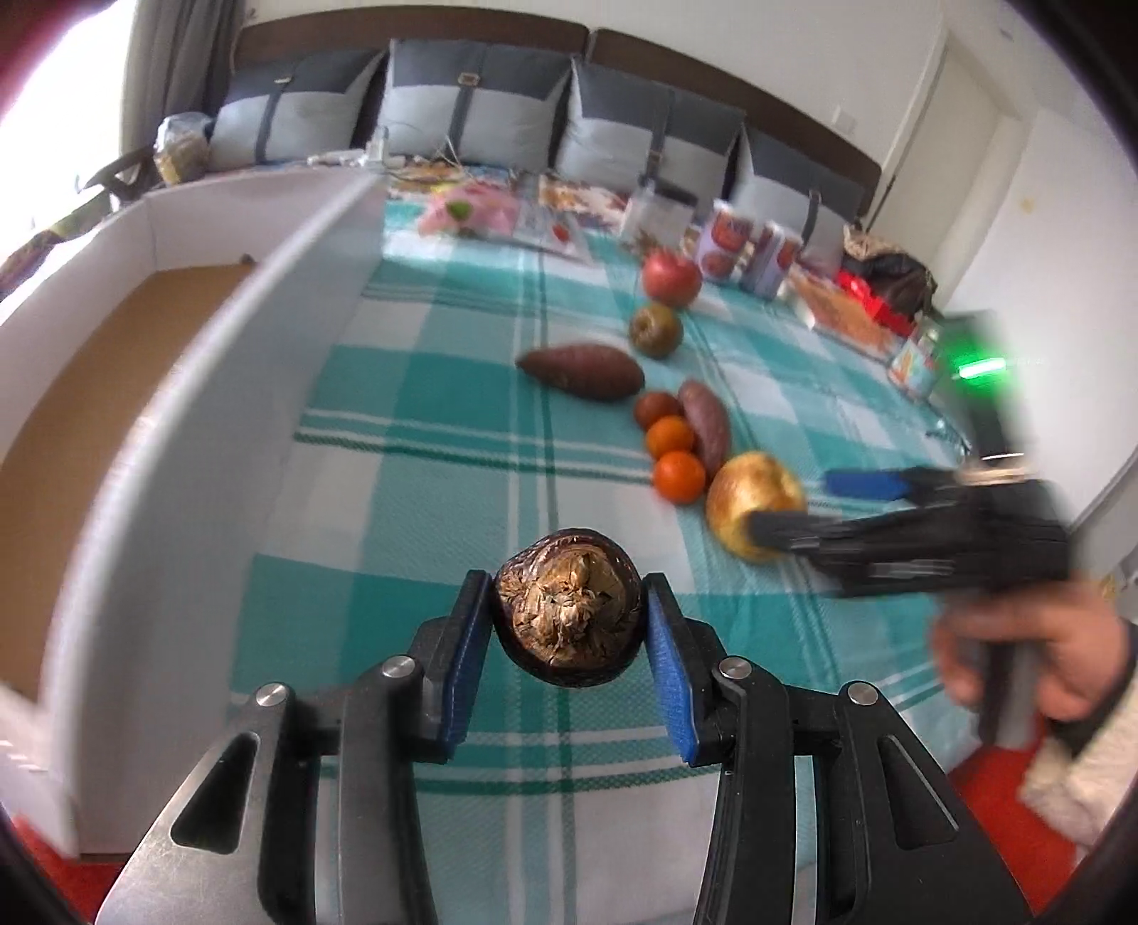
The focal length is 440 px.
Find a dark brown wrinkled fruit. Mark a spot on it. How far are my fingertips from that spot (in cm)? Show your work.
Where the fingertips would meet: at (562, 586), depth ≈ 13.1 cm
Dark brown wrinkled fruit: at (567, 616), depth ≈ 9.4 cm
Ahead = object depth - fingertip depth = 9.4 - 13.1 = -3.7 cm
Right of the fingertips ≈ 0.1 cm
Down from the fingertips ≈ -0.3 cm
Total distance = √(ahead² + right² + down²) = √((-3.7)² + 0.1² + (-0.3)²) = 3.7 cm
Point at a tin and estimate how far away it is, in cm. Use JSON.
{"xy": [911, 363], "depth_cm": 51.7}
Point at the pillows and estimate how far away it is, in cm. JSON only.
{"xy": [470, 107], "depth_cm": 88.0}
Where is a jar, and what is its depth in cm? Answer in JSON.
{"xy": [722, 242], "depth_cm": 50.2}
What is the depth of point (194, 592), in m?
0.11
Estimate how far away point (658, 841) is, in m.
0.14
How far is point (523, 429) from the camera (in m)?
0.27
